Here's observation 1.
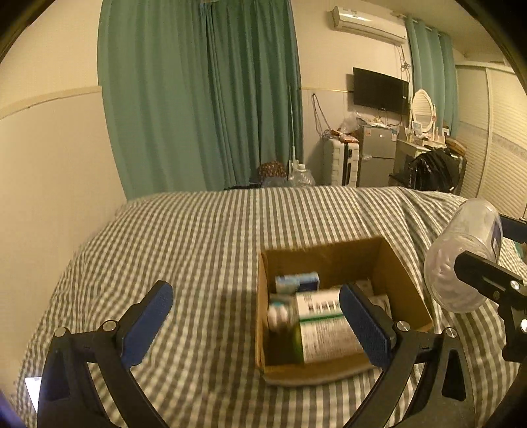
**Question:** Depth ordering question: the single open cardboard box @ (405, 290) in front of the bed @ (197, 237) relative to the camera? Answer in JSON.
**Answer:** {"value": true}

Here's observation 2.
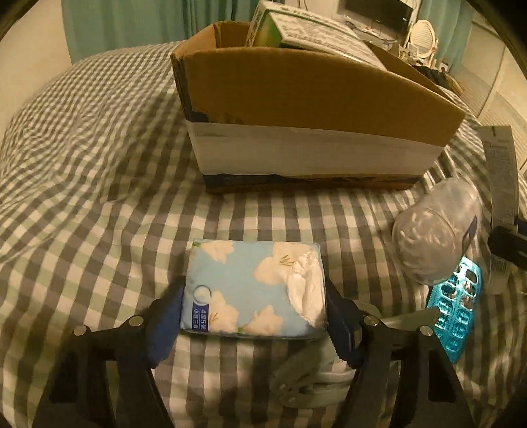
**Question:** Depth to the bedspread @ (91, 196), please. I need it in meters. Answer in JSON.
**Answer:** {"value_m": 0.133}

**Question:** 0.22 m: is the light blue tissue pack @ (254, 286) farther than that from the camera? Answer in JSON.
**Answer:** {"value": false}

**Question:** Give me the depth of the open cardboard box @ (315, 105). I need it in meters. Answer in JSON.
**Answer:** {"value_m": 0.097}

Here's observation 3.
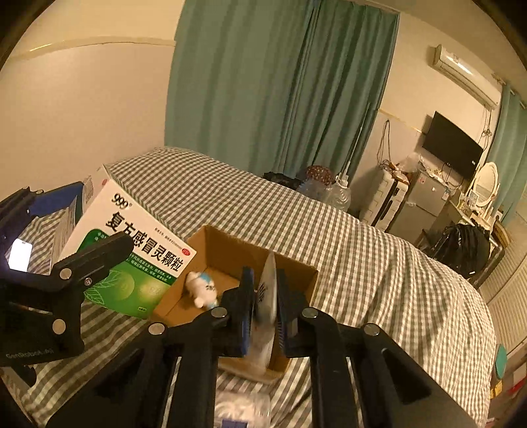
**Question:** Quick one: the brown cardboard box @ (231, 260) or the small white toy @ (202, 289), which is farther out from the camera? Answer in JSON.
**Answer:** {"value": "brown cardboard box"}

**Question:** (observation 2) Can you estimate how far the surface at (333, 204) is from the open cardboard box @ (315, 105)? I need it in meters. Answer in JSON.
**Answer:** {"value_m": 0.080}

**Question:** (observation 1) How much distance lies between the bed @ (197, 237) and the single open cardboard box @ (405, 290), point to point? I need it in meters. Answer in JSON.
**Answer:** {"value_m": 0.458}

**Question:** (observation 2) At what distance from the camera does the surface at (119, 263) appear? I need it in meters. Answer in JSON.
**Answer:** {"value_m": 0.102}

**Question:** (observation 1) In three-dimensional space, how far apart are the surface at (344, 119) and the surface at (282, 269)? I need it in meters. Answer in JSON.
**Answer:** {"value_m": 2.104}

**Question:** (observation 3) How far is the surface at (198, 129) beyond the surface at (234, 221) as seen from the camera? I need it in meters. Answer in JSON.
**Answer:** {"value_m": 0.508}

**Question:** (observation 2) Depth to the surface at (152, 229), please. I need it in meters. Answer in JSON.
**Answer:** {"value_m": 0.123}

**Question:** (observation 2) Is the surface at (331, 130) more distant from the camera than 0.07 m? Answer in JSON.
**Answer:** {"value": true}

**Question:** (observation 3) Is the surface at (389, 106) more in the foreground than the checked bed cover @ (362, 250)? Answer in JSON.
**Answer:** {"value": false}

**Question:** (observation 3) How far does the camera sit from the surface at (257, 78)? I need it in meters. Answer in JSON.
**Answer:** {"value_m": 1.228}

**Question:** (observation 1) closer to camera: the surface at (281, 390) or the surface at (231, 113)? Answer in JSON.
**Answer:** {"value": "surface at (281, 390)"}

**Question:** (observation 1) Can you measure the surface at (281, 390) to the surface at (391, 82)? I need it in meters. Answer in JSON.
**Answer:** {"value_m": 2.580}

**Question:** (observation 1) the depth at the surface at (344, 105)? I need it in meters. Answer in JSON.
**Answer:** {"value_m": 1.732}

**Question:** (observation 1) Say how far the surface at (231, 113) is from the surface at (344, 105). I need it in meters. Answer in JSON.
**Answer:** {"value_m": 1.230}

